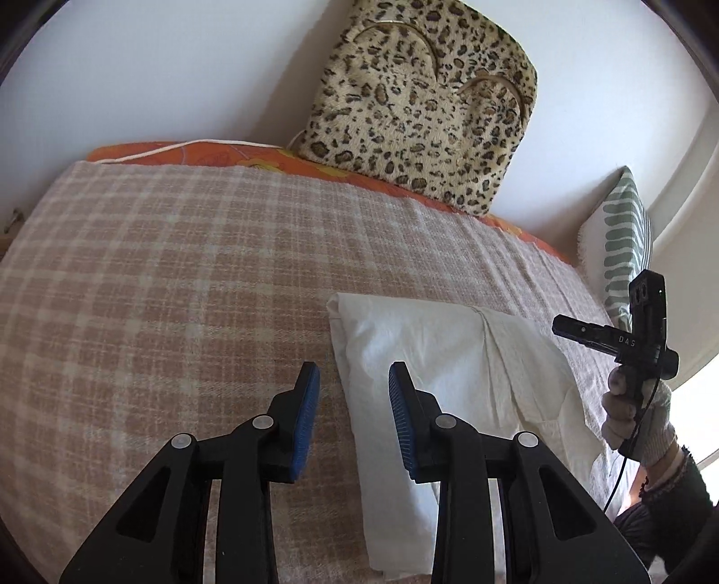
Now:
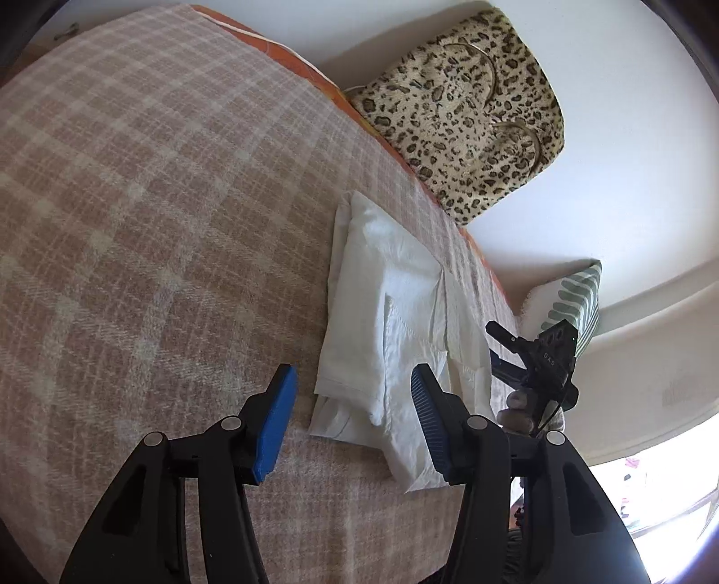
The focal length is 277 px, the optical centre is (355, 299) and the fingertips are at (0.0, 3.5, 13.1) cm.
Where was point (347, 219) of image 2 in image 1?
[343, 344]
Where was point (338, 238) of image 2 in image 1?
[343, 373]
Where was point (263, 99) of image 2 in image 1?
[193, 230]
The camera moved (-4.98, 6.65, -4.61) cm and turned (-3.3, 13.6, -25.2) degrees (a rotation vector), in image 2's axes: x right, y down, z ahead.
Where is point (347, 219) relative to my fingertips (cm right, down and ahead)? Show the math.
Same point in image 1: (343, 344)
Lens distortion: small
Corrected for the turn = (343, 344) rotated by (3.3, -13.6, 25.2) degrees = (262, 305)
Shift in y = 305 - 219 = 86 px
Pixels from centre = 305 - 299 = 6 px
Depth = (focal length · move down - pixels from centre · move ahead) / shift = (277 · 6.65 - 6 · (-4.61)) / 86 = (1842.05 - (-27.66)) / 86 = 1869.71 / 86 = 21.7 cm
Right of the camera ≈ -0.7 cm
Down from the camera ≈ -6.4 cm
From the fingertips = (right, down, depth) - fingertips = (-0.7, -6.4, 21.7) - (0.0, 3.5, 13.1) = (-0.7, -9.9, 8.6) cm
Between the fingers? no
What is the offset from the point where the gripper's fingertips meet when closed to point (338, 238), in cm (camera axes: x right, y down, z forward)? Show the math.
Same point in image 1: (343, 373)
Lens distortion: small
Corrected for the turn = (343, 373) rotated by (3.3, -13.6, 25.2) degrees = (249, 333)
Shift in y = 333 - 238 = 95 px
Pixels from centre = 333 - 299 = 34 px
Depth = (focal length · move down - pixels from centre · move ahead) / shift = (277 · 6.65 - 34 · (-4.61)) / 95 = (1842.05 - (-156.74)) / 95 = 1998.79 / 95 = 21.0 cm
Right of the camera = (x - centre x) · depth / focal length = (338 - 355) · 21.0 / 277 = -1.3 cm
Down from the camera = (y - centre y) · depth / focal length = (238 - 299) · 21.0 / 277 = -4.6 cm
From the fingertips = (right, down, depth) - fingertips = (-1.3, -4.6, 21.0) - (0.0, 3.5, 13.1) = (-1.3, -8.1, 7.9) cm
Between the fingers? no
